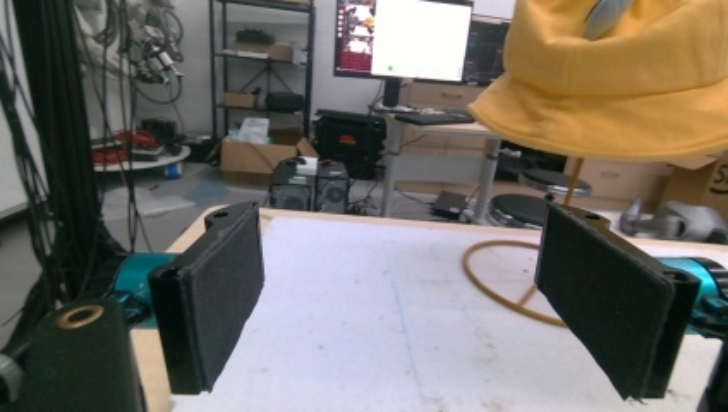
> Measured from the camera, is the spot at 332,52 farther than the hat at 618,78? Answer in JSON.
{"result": true}
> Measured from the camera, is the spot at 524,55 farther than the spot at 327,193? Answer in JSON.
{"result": false}
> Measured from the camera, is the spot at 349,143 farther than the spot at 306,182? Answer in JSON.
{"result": true}
